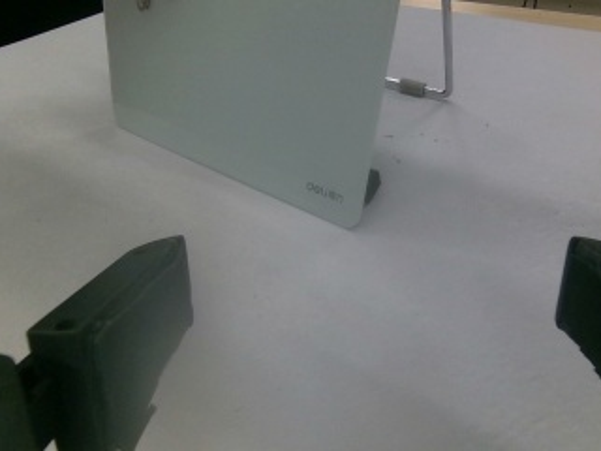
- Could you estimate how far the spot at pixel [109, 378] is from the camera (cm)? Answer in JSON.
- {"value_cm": 6.4}
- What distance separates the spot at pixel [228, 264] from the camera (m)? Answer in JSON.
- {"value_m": 0.192}
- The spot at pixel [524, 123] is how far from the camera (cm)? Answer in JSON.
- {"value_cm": 24.1}
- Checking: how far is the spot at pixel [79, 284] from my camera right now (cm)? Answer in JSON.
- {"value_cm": 19.5}
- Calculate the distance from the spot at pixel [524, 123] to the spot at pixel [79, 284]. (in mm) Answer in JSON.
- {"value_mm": 260}
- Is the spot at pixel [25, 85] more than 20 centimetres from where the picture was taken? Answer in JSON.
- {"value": true}
